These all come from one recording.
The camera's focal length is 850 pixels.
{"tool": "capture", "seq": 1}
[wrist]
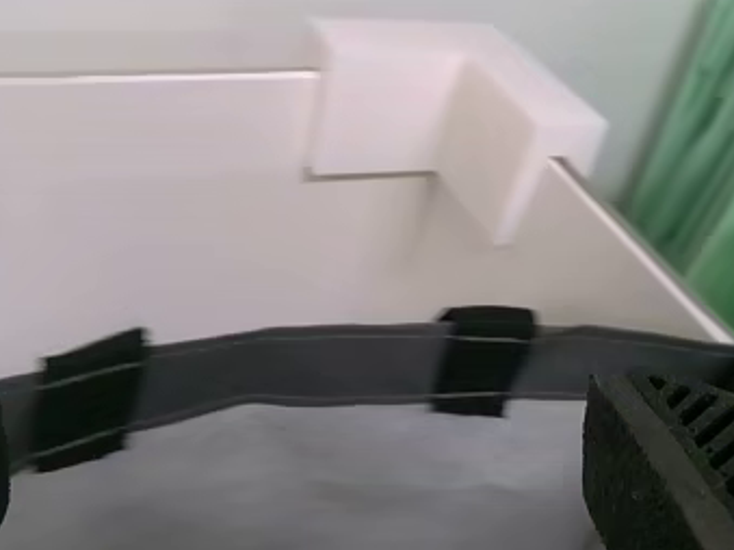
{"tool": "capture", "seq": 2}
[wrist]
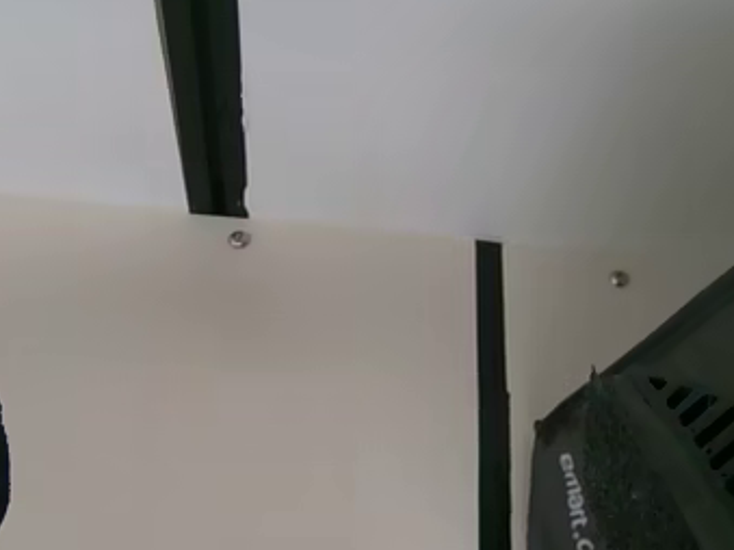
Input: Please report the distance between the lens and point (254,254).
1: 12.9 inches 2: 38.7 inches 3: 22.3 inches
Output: 3
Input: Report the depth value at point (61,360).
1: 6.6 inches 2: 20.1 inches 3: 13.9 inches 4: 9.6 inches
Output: 2
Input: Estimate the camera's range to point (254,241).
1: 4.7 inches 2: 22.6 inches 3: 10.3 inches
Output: 2
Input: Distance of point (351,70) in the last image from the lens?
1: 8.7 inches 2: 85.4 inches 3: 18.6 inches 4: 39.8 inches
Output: 3
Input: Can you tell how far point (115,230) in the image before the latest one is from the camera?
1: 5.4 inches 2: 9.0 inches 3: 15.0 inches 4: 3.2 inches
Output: 3
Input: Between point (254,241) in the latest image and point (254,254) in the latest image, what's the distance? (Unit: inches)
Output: 0.4 inches.
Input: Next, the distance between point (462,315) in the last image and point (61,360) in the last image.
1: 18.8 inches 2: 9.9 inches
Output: 2
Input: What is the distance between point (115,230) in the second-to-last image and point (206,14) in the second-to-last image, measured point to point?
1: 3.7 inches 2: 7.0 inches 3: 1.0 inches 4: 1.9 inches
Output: 2
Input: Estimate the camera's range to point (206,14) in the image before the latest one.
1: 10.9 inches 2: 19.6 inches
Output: 2
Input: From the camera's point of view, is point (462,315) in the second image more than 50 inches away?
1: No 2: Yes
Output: 1
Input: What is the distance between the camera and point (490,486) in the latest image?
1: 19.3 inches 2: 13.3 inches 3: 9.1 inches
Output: 1
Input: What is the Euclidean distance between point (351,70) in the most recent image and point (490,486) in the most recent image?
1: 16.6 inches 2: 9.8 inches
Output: 2
